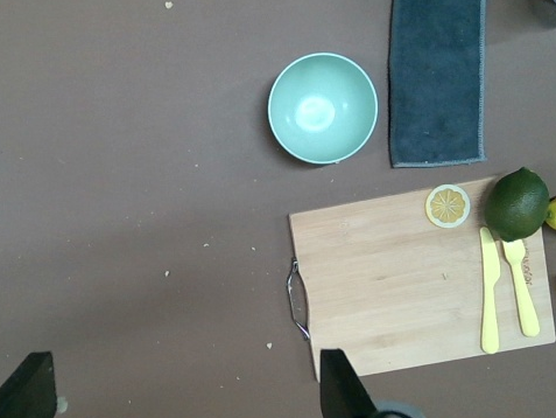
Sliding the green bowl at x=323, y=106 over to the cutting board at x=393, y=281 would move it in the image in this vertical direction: down.
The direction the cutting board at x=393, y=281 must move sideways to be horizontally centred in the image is left.
